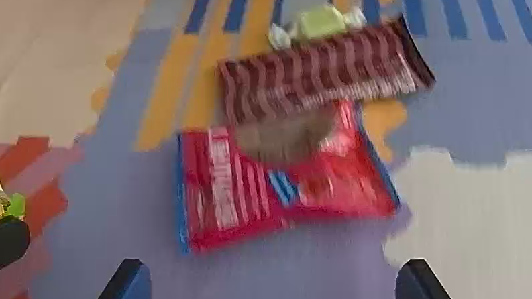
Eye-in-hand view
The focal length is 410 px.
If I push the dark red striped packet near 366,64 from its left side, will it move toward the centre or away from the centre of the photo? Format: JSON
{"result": "away from the centre"}
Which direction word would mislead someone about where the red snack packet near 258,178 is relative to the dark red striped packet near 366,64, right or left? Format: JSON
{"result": "right"}
